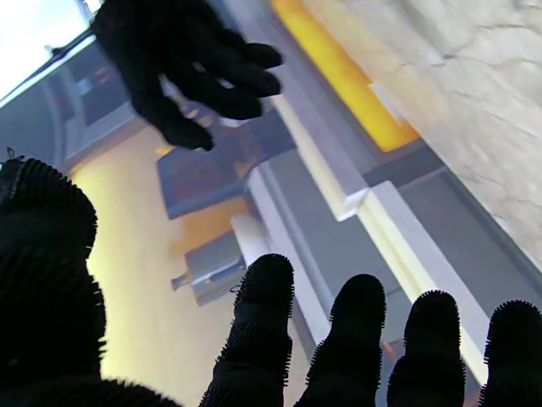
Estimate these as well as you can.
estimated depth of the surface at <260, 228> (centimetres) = 61
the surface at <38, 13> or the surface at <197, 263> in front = surface at <197, 263>
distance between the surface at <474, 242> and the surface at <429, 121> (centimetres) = 18
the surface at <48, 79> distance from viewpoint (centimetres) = 114
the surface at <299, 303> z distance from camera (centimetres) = 52
